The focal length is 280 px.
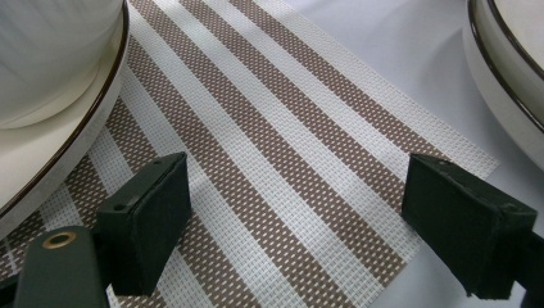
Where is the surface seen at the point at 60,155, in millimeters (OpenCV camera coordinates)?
(-58, 0, 75)

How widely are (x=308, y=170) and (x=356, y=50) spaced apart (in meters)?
0.074

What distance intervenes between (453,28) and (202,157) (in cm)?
15.0

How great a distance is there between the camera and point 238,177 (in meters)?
0.107

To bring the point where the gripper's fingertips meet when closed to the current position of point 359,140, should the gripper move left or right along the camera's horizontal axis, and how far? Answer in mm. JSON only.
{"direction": "right", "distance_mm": 27}

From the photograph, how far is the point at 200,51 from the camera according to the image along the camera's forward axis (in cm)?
14.1

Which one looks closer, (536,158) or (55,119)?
(536,158)

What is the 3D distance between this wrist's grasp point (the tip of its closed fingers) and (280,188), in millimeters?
12

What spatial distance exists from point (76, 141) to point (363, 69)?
12.1cm

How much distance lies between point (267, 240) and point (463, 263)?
0.056 m

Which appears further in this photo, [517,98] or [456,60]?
[456,60]

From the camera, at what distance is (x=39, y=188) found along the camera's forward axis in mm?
74

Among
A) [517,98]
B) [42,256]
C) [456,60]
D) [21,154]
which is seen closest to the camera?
[42,256]

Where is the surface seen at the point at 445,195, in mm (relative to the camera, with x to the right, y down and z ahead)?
(43, 10, 69)

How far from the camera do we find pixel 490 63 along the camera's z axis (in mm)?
93

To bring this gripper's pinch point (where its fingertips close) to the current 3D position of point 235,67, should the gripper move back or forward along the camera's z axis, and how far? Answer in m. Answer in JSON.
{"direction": "forward", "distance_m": 0.022}

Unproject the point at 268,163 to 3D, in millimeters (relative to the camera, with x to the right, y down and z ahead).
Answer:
(-1, 4, 110)

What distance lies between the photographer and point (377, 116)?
0.122 meters

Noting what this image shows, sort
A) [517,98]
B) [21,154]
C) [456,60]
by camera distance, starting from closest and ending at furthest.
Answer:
[517,98]
[21,154]
[456,60]

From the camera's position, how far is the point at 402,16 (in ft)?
0.512

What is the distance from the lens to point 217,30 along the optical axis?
5.87 inches

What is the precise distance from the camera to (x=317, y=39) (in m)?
0.146

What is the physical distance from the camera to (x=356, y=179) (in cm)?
10.7

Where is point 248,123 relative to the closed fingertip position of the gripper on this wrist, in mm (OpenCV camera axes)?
(-20, -20, 6)

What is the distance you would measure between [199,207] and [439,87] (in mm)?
120

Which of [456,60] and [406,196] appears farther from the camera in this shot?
[456,60]
